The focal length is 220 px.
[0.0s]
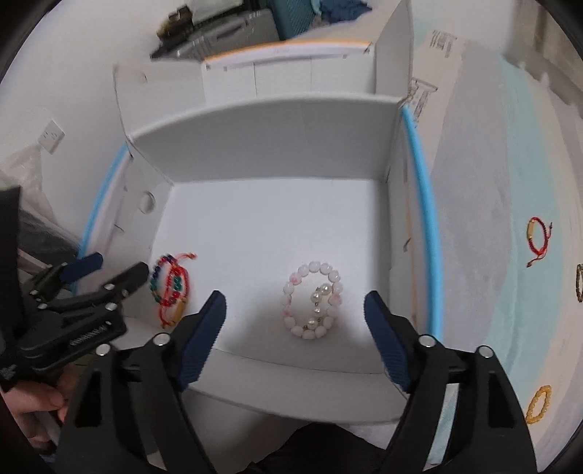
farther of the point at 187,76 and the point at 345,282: The point at 187,76.
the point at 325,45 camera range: 292 millimetres.
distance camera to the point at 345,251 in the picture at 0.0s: 239 millimetres.
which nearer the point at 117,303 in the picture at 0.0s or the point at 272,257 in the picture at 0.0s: The point at 117,303 in the picture at 0.0s.
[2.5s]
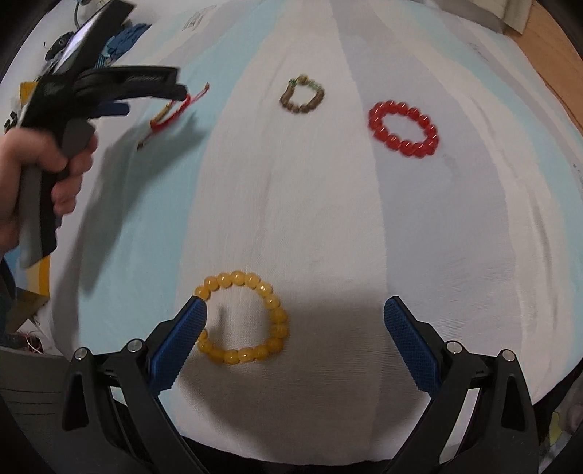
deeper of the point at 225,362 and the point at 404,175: The point at 404,175.
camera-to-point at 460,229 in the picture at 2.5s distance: 147 millimetres.
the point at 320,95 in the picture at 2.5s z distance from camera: 201 millimetres.
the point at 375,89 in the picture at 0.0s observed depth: 325 millimetres.
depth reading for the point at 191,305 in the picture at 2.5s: 100 millimetres.
